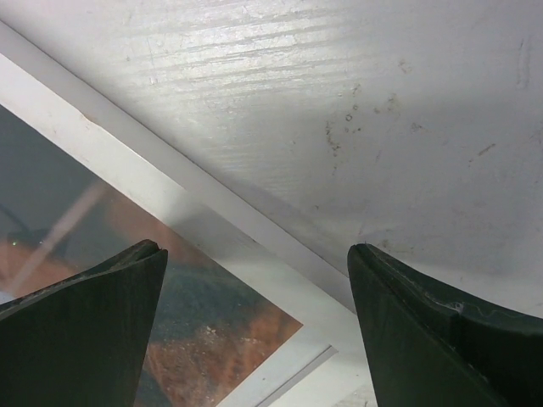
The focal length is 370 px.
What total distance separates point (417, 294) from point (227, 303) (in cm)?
10.4

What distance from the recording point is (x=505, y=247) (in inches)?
5.55

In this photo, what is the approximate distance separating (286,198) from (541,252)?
9.8 cm

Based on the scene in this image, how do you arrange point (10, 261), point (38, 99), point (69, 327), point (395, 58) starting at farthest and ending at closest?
1. point (10, 261)
2. point (38, 99)
3. point (395, 58)
4. point (69, 327)

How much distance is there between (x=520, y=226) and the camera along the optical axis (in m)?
0.136

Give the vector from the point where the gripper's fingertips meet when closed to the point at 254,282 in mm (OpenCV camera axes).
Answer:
(-1, 16, 10)

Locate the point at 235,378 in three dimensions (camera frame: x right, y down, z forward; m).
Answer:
(-0.019, 0.092, 0.193)

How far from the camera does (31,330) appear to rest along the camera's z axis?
6.5 centimetres

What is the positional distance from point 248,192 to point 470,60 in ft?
0.301

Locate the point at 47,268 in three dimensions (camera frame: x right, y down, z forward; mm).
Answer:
(-123, 36, 197)

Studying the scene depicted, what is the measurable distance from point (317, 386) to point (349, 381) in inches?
0.63

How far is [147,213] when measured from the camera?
16.5 centimetres

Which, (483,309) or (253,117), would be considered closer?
(483,309)

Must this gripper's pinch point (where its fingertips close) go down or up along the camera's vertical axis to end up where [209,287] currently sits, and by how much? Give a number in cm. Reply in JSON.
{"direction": "down", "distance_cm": 2.2}

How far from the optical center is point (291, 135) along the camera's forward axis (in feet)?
0.465

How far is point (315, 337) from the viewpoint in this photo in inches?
6.53

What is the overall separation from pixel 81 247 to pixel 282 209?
0.352 feet

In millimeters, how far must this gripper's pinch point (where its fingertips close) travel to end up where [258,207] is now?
18

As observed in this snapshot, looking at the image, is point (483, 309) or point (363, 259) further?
point (363, 259)

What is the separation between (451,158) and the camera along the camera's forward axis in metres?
0.132

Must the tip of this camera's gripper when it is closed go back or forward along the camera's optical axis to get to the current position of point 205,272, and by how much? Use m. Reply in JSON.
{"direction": "forward", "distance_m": 0.021}

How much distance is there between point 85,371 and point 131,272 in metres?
0.034

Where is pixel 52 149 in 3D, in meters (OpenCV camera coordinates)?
(-0.101, -0.025, 0.165)

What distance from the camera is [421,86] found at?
0.125 metres

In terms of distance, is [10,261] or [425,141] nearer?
[425,141]

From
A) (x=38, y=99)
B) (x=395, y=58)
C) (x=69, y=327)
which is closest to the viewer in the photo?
(x=69, y=327)

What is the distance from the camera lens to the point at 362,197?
0.146 metres
